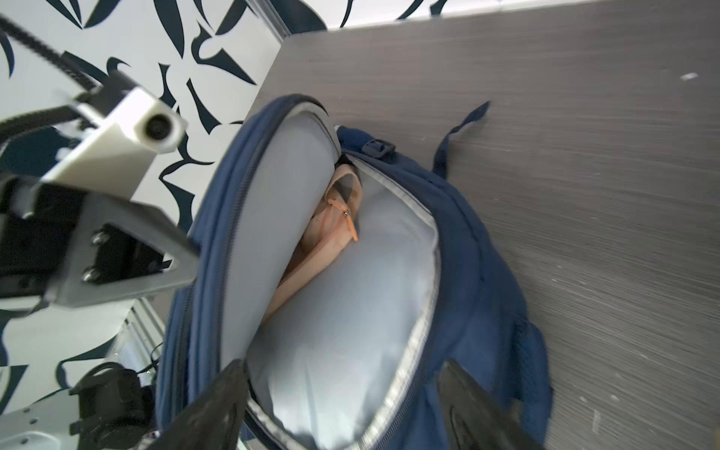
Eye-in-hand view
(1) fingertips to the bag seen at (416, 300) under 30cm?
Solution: yes
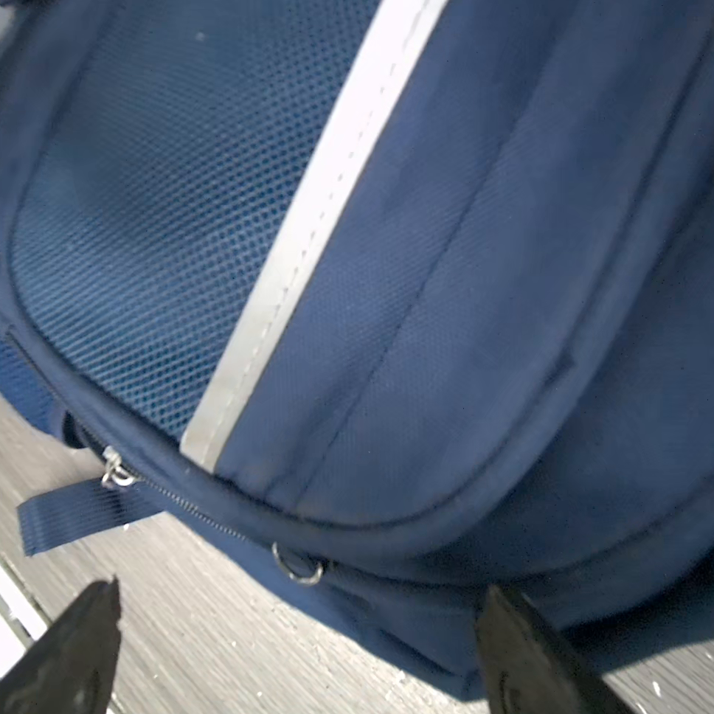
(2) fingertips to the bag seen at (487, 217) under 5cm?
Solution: no
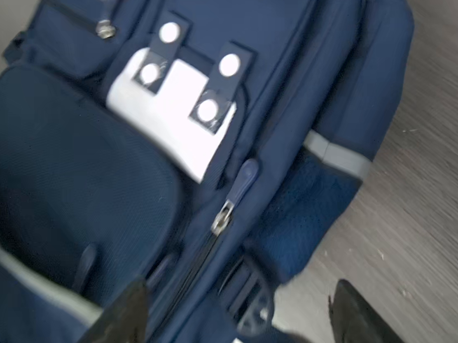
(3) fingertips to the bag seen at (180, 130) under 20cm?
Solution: yes
